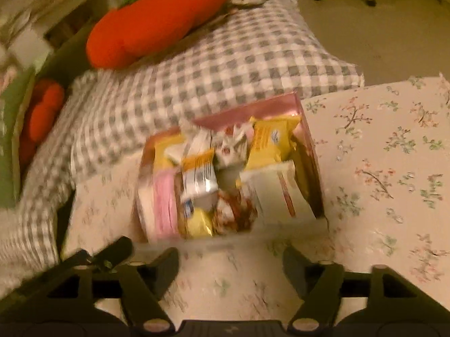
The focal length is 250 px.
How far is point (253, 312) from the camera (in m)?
0.26
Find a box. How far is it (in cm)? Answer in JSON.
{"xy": [286, 104], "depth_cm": 34.6}
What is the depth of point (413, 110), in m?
0.30
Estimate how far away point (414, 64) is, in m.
0.75
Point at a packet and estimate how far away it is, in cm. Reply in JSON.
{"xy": [271, 145], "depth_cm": 29.6}
